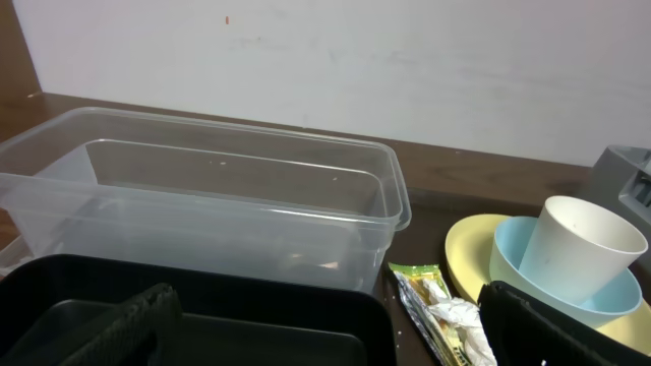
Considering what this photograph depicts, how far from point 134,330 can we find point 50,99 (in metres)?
0.714

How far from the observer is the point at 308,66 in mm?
555

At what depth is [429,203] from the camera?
44.3 cm

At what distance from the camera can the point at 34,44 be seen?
56.5cm

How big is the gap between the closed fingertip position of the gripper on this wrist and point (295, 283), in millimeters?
161

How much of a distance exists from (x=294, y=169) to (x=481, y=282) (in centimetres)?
21.8

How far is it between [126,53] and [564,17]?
27.87 inches

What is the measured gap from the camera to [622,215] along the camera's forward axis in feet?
1.307

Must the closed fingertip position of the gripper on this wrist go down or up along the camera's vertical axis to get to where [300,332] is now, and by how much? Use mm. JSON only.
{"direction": "down", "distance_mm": 84}

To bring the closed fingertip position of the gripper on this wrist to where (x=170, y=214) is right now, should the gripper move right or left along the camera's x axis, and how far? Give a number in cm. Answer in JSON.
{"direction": "left", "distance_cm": 11.0}

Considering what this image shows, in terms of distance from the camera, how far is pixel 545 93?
0.553 m

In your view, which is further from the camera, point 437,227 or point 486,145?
point 486,145

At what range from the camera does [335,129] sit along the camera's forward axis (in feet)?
2.005

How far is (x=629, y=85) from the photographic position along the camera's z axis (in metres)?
0.538

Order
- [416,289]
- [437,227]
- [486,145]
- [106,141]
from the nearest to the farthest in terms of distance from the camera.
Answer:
1. [416,289]
2. [106,141]
3. [437,227]
4. [486,145]

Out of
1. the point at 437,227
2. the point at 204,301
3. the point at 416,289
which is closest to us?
the point at 204,301

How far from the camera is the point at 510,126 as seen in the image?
58.6cm

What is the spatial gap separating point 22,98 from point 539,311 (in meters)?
0.794

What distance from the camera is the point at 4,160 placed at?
250mm

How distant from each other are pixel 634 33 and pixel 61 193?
2.443ft

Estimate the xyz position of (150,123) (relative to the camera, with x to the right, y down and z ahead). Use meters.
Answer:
(-0.177, -0.060, 0.327)

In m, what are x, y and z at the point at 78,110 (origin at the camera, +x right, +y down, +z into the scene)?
(-0.243, -0.072, 0.318)

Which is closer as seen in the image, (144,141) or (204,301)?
(204,301)

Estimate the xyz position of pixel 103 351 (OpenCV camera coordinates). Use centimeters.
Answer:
(-4.3, 3.2, 6.2)

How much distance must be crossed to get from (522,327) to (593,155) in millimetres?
700

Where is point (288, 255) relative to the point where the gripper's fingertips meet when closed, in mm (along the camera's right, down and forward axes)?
(-30, 22, 160)
